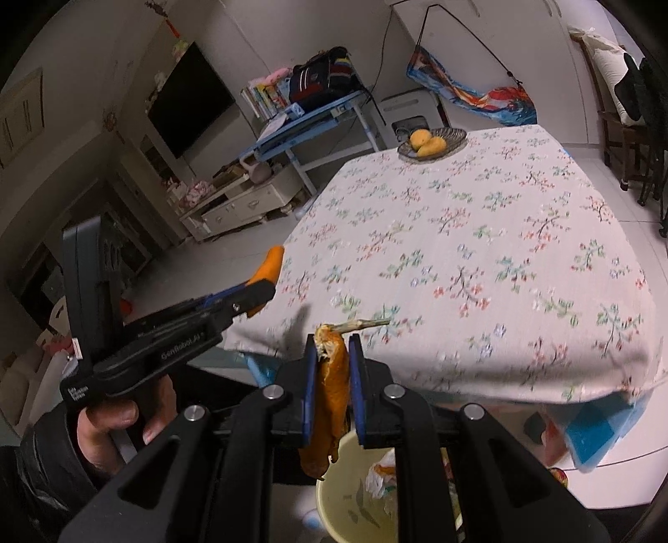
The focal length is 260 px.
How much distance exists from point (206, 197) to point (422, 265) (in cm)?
236.1

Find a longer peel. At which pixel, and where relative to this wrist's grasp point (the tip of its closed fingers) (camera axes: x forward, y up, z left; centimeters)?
[329, 400], offset (-3.3, -1.2, 0.3)

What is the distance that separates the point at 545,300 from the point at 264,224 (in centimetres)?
199.3

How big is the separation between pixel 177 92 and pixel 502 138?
2.494 meters

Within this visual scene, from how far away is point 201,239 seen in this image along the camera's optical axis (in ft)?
8.523

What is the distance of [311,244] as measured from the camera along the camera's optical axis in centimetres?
39.1

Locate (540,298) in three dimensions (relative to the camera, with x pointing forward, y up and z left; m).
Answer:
(0.152, -0.014, -0.161)

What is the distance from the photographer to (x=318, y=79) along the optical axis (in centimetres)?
90.9

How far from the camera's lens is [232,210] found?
6.514 feet

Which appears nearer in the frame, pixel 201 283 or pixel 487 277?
pixel 487 277

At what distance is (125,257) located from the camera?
12.695 ft

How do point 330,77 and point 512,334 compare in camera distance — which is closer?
point 512,334

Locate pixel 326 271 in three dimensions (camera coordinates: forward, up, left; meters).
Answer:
(0.319, 0.011, 0.009)

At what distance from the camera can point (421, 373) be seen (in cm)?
19.2

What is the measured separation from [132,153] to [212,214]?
84.80 inches

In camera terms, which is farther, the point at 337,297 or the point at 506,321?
the point at 337,297

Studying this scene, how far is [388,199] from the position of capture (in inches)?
14.96

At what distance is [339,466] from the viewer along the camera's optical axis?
0.315 m
